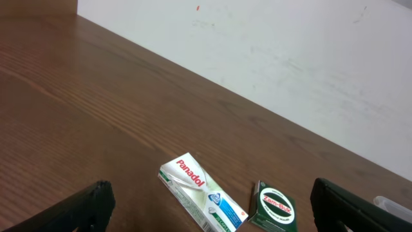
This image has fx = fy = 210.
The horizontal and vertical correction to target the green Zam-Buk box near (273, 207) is 3.7 in right and 6.8 in down.
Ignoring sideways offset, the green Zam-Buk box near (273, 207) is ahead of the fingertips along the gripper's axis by 5.4 in.
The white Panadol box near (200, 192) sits 7.0 in from the gripper's fingertips.
